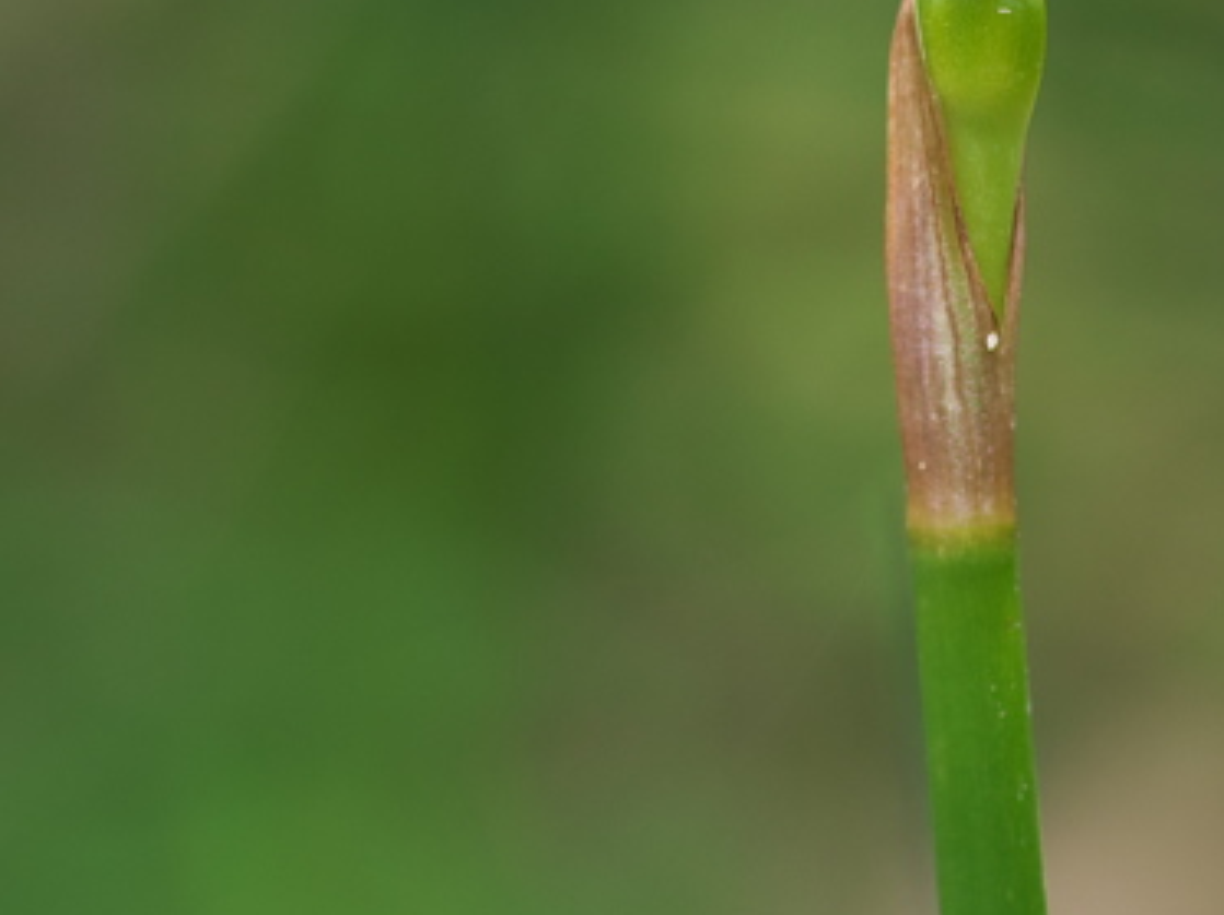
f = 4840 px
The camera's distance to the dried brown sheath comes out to 171 mm.
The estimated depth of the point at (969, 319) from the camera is 171 mm.
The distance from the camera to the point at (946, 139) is 176 mm.
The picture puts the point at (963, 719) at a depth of 158 mm.
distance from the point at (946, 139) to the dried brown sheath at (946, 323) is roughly 8 mm
